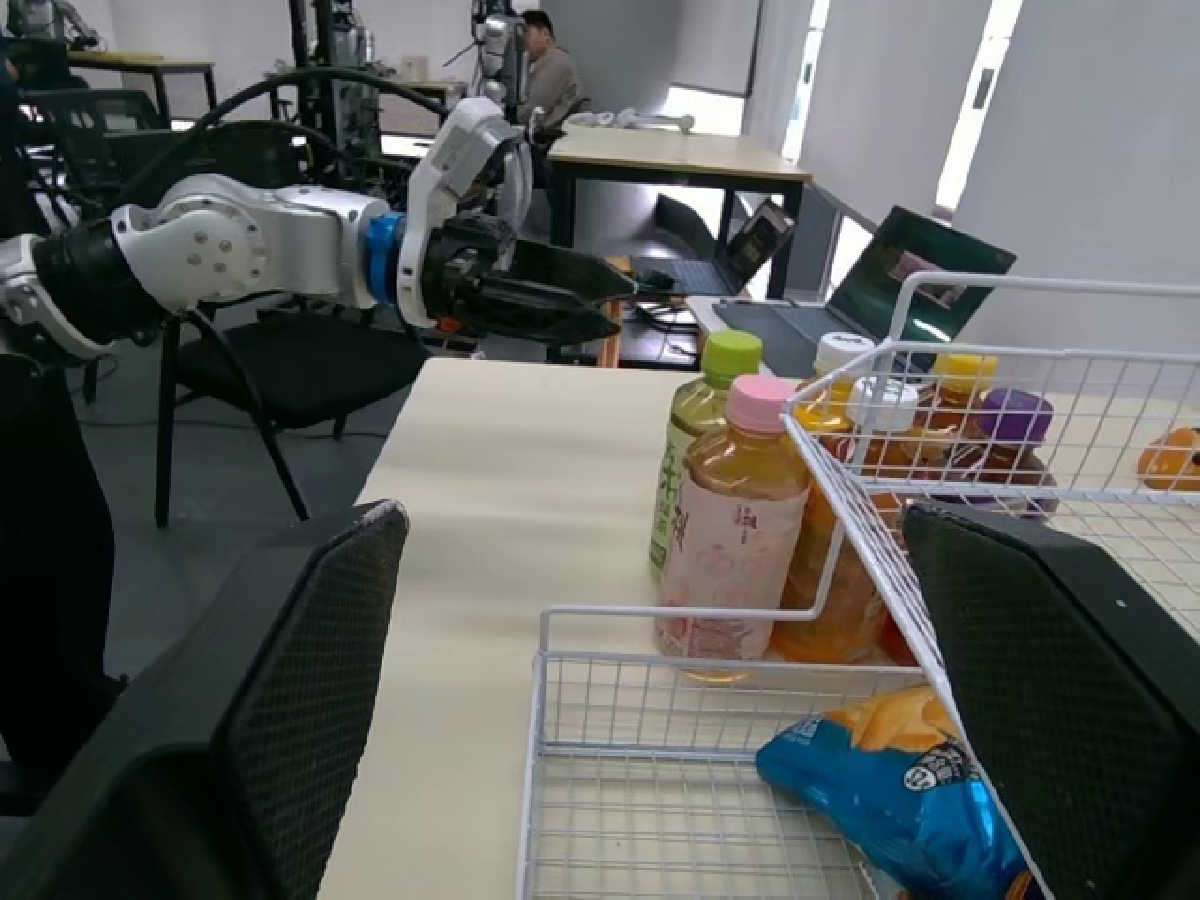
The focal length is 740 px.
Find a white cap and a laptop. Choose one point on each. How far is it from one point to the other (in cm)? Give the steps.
White cap: pixel (897, 420), depth ≈ 34.6 cm
Laptop: pixel (810, 319), depth ≈ 135.0 cm
Gap in the image plane ≈ 33.8 cm
Depth gap = 135.0 - 34.6 = 100.4 cm
Straight-line distance = √(gap in the image plane² + depth gap²) = √(33.8² + 100.4²) = 105.9 cm
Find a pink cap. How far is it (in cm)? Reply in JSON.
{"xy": [760, 394], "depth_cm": 34.0}
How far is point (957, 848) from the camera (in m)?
0.214
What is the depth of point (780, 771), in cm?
30.5
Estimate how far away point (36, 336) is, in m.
0.371
